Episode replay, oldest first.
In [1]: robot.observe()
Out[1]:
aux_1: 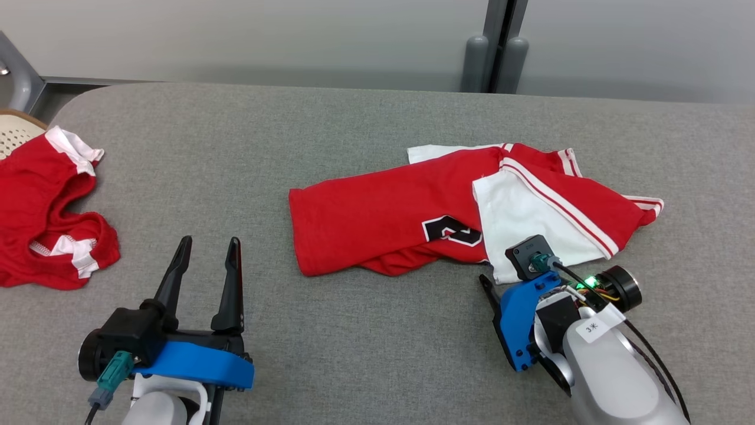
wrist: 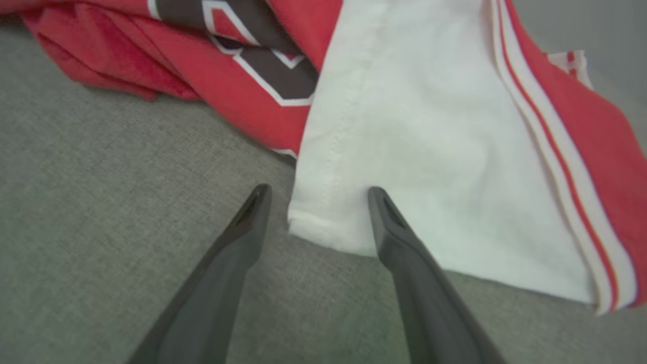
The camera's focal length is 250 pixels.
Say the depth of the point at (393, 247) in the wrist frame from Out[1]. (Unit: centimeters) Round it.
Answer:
8
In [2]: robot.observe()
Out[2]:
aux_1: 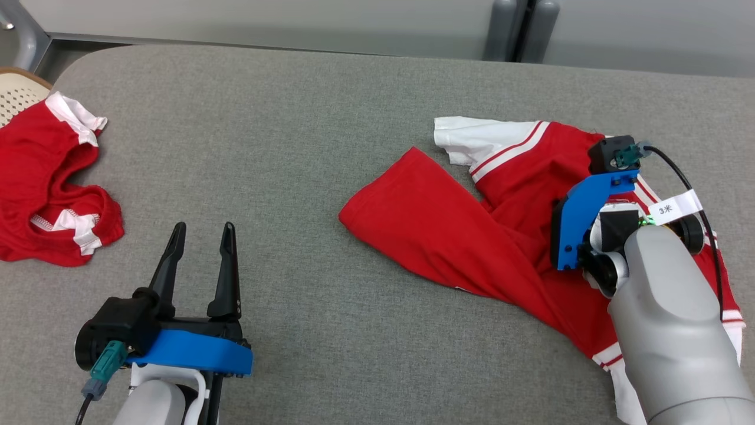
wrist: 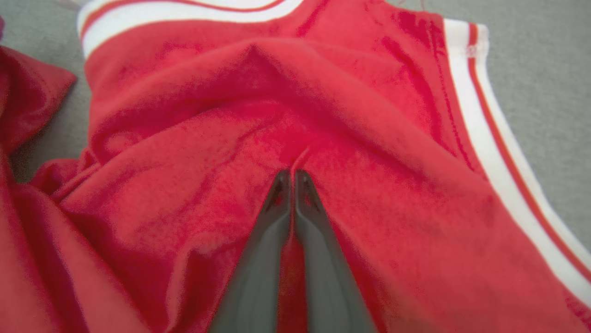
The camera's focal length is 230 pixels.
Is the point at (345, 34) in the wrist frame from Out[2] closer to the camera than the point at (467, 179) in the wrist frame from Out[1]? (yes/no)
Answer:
No
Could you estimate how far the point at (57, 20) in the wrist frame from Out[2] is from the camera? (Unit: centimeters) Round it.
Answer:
14
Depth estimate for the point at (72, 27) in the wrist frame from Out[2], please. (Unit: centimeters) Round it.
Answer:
14
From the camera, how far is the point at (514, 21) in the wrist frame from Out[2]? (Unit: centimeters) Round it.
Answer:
14
